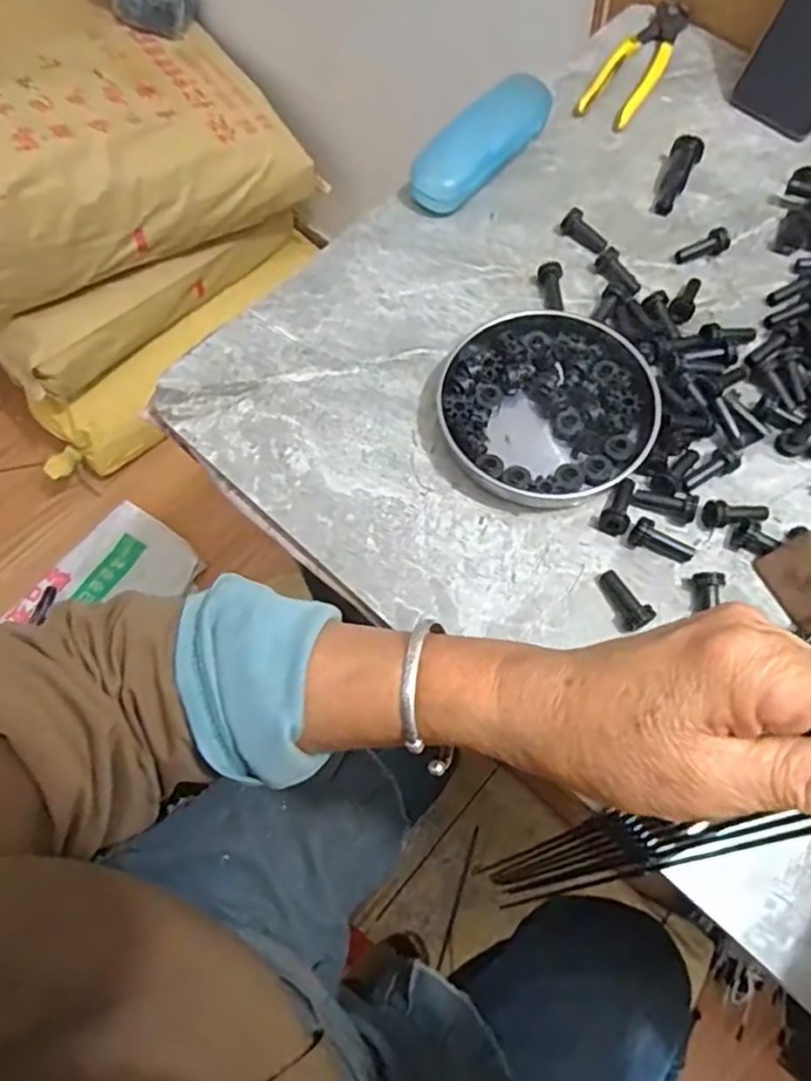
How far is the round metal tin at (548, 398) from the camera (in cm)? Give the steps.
Edge pixels: (435, 406), (661, 406)
Real size ≈ 15.0 cm
Size in the image = 661 - 435 = 226 px
Focal length ≈ 670 px
Depth = focal length * real size / size in the image = 670 * 15.0 / 226 = 44.5 cm
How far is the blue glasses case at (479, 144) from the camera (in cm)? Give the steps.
Edge pixels: (413, 203), (543, 83)
Real size ≈ 14.0 cm
Size in the image = sqrt((543 - 413)^2 + (203 - 83)^2) = 177 px
Depth = focal length * real size / size in the image = 670 * 14.0 / 177 = 53.0 cm
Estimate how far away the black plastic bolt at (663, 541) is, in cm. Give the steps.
Edge pixels: (630, 529), (695, 552)
Real size ≈ 4.2 cm
Size in the image = sqrt((695 - 630)^2 + (552 - 529)^2) = 69 px
Depth = focal length * real size / size in the image = 670 * 4.2 / 69 = 40.8 cm
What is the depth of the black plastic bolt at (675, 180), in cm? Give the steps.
Edge pixels: (694, 135), (655, 214)
Real size ≈ 6.9 cm
Size in the image = sqrt((694 - 655)^2 + (214 - 135)^2) = 88 px
Depth = focal length * real size / size in the image = 670 * 6.9 / 88 = 52.5 cm
